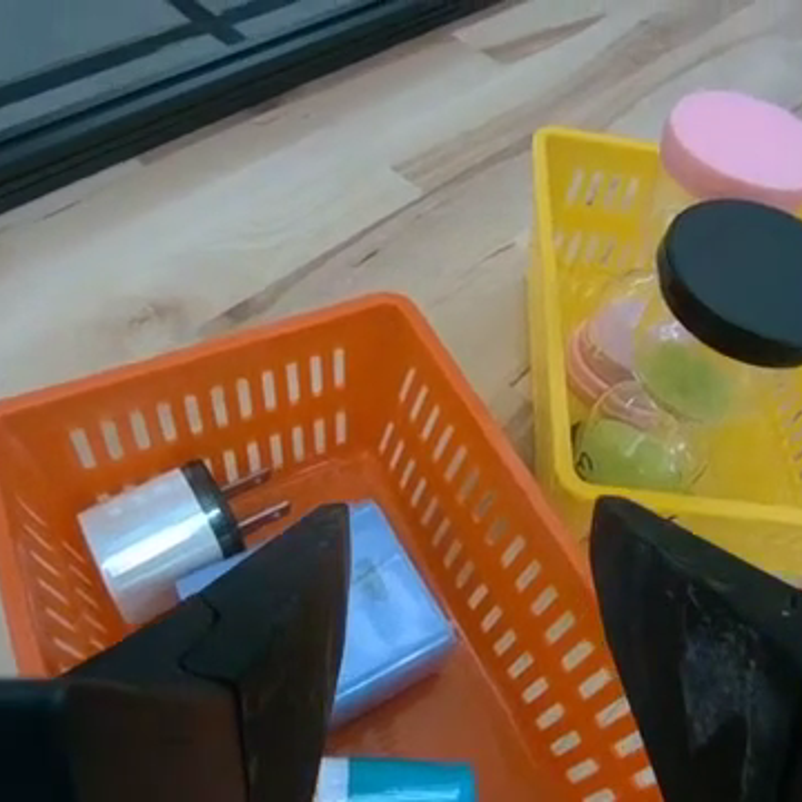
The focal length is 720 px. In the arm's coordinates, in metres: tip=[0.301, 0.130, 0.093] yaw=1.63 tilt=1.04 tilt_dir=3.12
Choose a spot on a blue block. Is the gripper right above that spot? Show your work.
Blue block: pixel (373, 618)
Spot straight below the gripper: (402, 725)
Gap right in the picture: about -0.011 m
Gap up in the picture: about 0.017 m
Picture right, in the arm's axes = (cos(yaw), sin(yaw)) = (cos(1.63), sin(1.63)) = (-0.059, 0.998)
Picture up, in the arm's axes = (-sin(yaw), cos(yaw)) = (-0.998, -0.059)
Move = gap right * picture right + gap up * picture up = -0.011 * (-0.059, 0.998) + 0.017 * (-0.998, -0.059) = (-0.016, -0.012) m
New position = tip + move = (0.301, 0.130) + (-0.016, -0.012) = (0.285, 0.118) m
Distance to move = sqrt((-0.016)^2 + (-0.012)^2) = 0.02000 m
Lined up (within 0.02 m)? 0.02000 >= 0.02, so no
